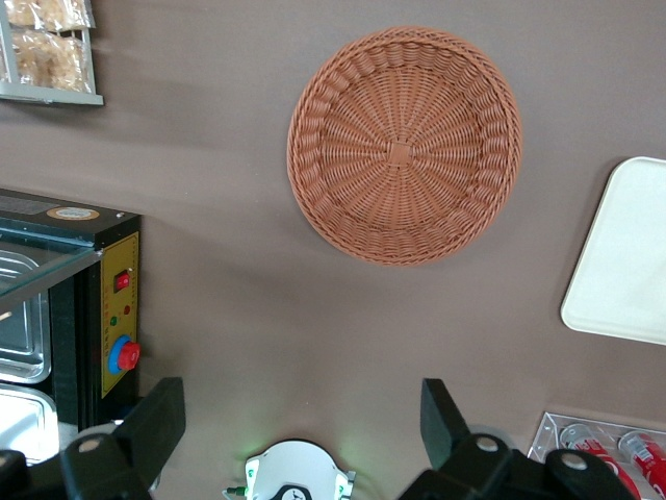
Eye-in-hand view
Q: In this picture, how far from the camera is the surface at (446, 364)? Roughly is fine.
A: 66 cm
Q: In this picture, how far from the camera is the surface at (463, 317)? Roughly is fine.
A: 63 cm
Q: In this picture, how far from the camera is the surface at (283, 254)? Roughly is fine.
A: 61 cm
Q: In this picture, how far from the camera is the surface at (171, 417)? Roughly is fine.
A: 14 cm
Q: In this picture, how far from the camera is the surface at (59, 273)? Roughly is fine.
A: 43 cm
